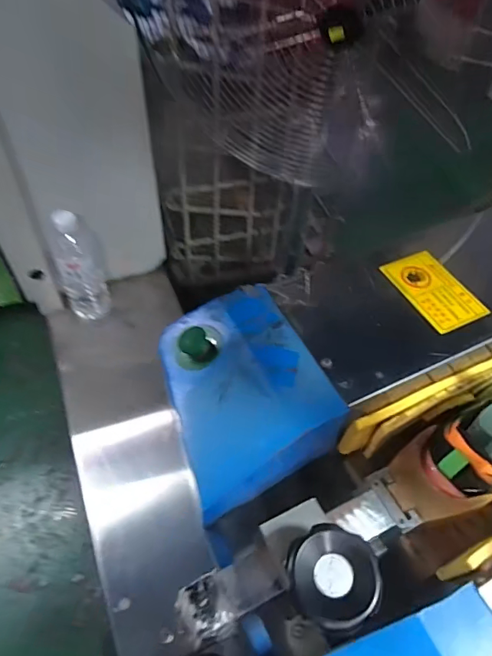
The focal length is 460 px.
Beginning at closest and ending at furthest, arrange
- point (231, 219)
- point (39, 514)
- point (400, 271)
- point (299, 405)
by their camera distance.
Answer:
point (299, 405)
point (400, 271)
point (39, 514)
point (231, 219)

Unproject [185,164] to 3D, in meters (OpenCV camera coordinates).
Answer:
(-0.165, -0.446, 1.246)

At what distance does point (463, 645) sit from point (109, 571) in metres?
0.431

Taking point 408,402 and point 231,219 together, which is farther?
point 231,219

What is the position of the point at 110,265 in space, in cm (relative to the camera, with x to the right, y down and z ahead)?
(-24.4, -11.3, 82.1)

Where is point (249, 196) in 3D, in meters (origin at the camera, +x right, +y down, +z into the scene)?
(0.010, -0.398, 1.380)

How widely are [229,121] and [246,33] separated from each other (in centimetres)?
19.0

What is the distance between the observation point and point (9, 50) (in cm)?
55.2

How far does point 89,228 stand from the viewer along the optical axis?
0.739 m

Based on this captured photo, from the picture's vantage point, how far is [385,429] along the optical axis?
0.481 metres

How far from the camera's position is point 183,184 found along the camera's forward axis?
4.234 ft

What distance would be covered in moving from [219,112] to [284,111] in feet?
0.564

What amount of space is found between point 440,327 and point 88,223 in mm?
549

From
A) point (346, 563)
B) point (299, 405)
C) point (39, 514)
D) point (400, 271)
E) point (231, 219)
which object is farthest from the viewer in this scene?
point (231, 219)

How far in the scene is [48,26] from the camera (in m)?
0.564

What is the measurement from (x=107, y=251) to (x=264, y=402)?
0.448 m

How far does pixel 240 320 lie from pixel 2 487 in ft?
1.466

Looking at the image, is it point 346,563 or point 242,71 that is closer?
point 346,563

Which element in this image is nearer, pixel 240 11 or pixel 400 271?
pixel 400 271

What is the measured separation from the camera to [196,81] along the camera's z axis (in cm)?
106.6

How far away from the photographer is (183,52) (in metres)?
1.007

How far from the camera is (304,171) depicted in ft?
4.036

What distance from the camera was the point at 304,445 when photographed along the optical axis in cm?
48.1
